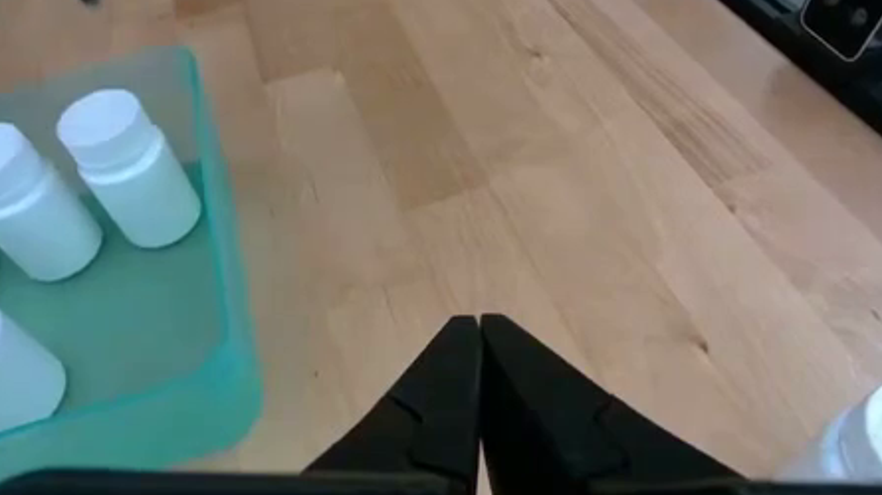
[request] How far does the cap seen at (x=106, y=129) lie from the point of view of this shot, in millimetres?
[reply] Looks like 267 millimetres.
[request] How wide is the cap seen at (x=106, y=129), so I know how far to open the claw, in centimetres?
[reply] Around 3.5 centimetres, I'd say.
